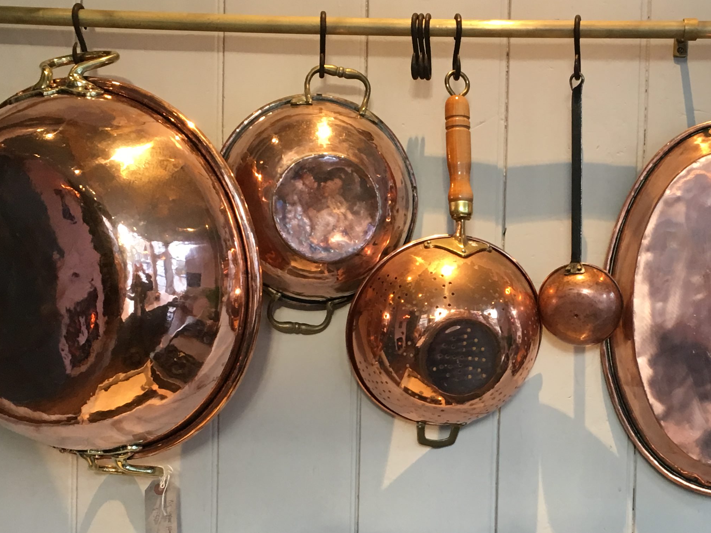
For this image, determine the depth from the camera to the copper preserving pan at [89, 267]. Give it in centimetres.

84.7

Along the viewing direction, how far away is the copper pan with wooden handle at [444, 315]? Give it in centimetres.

92.1

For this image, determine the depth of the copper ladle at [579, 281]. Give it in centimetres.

91.8

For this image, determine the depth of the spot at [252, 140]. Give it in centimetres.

95.1

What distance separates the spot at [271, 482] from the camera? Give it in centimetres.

99.2

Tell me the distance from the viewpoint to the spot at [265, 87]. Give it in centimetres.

97.5

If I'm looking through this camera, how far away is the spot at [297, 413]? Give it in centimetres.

98.9

